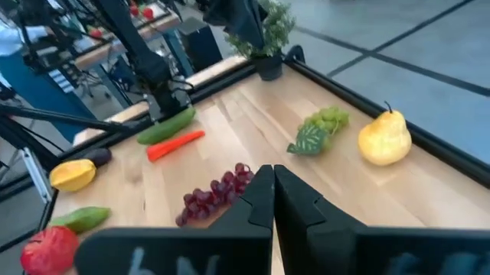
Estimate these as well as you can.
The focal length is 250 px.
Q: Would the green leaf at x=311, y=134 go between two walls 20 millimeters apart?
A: no
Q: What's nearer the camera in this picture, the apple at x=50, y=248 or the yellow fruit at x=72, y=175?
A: the apple
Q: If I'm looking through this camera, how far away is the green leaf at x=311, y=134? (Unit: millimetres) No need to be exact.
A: ~435 millimeters
